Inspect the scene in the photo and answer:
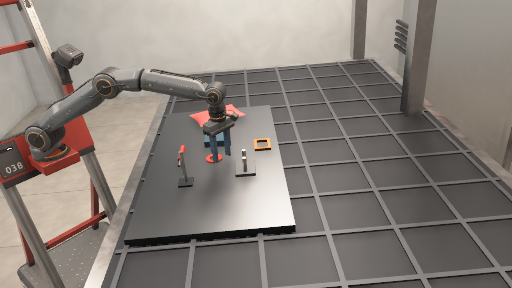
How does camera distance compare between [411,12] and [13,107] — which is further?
[13,107]

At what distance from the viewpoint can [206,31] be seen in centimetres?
465.2

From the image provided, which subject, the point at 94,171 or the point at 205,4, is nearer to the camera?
the point at 94,171

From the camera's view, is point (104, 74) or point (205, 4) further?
point (205, 4)

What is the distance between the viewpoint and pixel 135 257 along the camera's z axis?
127.5cm

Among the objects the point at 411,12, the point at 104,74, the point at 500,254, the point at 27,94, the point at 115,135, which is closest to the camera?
the point at 500,254

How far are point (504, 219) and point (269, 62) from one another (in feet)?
12.486

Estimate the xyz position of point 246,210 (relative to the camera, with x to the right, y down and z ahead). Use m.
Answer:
(-0.032, 0.227, 1.397)

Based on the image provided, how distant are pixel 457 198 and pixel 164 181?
107.1 centimetres

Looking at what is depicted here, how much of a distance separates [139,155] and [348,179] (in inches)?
36.74

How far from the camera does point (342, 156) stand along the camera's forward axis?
5.668ft

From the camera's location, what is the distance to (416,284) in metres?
1.107

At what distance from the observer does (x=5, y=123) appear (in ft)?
14.036

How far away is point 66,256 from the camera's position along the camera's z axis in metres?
2.271

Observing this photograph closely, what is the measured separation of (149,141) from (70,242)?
0.900 meters

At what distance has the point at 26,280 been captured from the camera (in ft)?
6.995

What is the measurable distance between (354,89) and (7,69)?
3844mm

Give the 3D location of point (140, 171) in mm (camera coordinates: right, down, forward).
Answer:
(-489, 116, 1735)

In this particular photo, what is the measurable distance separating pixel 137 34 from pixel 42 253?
326.3 cm

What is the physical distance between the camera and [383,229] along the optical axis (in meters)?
1.298

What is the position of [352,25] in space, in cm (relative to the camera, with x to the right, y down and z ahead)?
(66.6, -81.7, 282.7)

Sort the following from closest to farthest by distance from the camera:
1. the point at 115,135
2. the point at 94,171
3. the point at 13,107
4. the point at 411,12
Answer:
1. the point at 411,12
2. the point at 94,171
3. the point at 115,135
4. the point at 13,107

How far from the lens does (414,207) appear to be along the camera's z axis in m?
1.396
